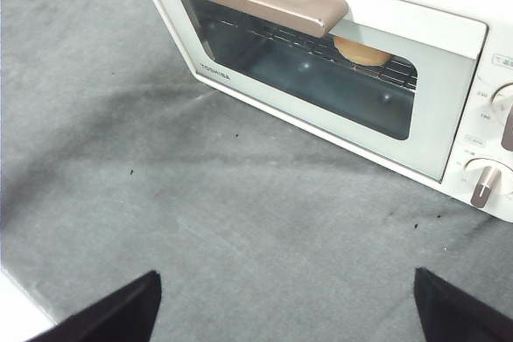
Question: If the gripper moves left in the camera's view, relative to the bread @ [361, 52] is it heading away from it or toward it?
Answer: away from it

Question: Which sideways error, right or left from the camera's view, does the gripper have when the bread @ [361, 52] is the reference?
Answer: left

